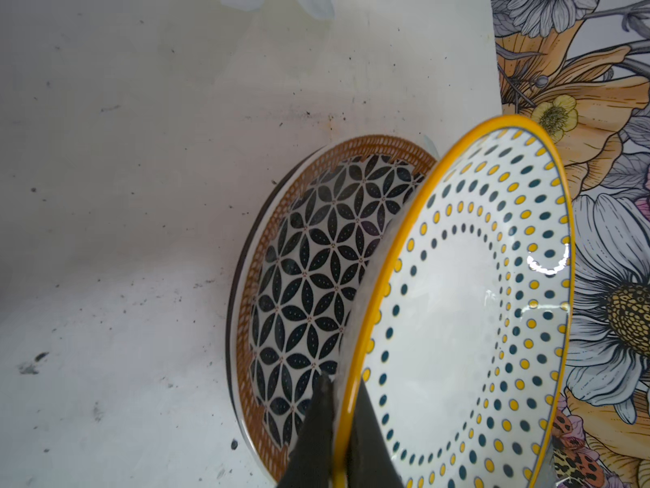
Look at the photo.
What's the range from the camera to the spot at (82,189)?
12.4 cm

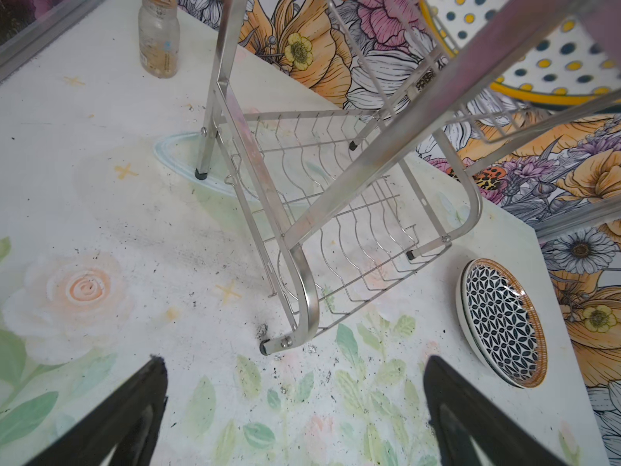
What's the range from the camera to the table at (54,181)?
26.4 cm

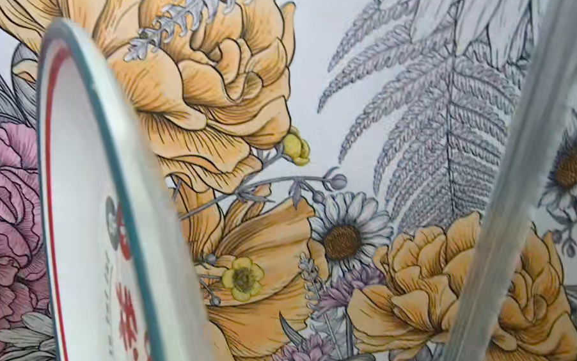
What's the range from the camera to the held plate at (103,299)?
17.5 cm

